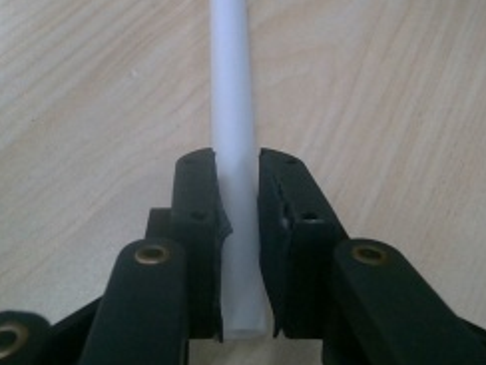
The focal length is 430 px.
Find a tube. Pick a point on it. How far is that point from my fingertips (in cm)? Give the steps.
Where the fingertips would meet: pixel (234, 184), depth: about 11.2 cm
Tube: pixel (234, 70), depth: about 13.1 cm
Ahead = object depth - fingertip depth = 13.1 - 11.2 = 1.9 cm
Right of the fingertips: about 0.2 cm
Down from the fingertips: about -3.3 cm
Total distance = sqrt(ahead^2 + right^2 + down^2) = sqrt(1.9^2 + 0.2^2 + (-3.3)^2) = 3.8 cm
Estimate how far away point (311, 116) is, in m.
0.130
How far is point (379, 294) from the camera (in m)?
0.061
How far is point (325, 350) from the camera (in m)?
0.076
